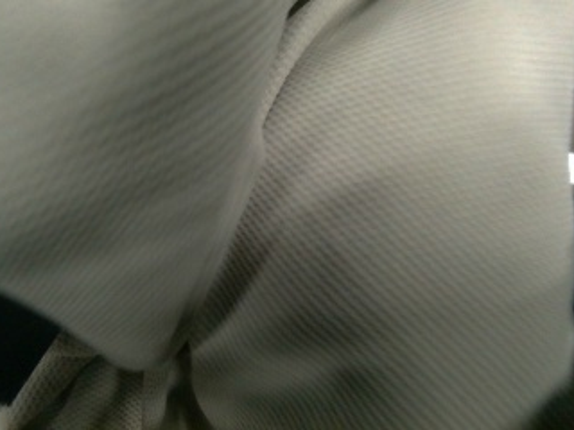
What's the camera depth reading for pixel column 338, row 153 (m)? 0.06 m
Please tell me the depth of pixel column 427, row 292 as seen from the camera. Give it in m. 0.06 m
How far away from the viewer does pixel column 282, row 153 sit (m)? 0.06 m
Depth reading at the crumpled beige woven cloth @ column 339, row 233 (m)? 0.06 m
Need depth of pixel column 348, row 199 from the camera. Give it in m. 0.06 m
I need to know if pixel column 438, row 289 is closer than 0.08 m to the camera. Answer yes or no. Yes
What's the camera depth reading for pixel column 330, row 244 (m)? 0.06 m
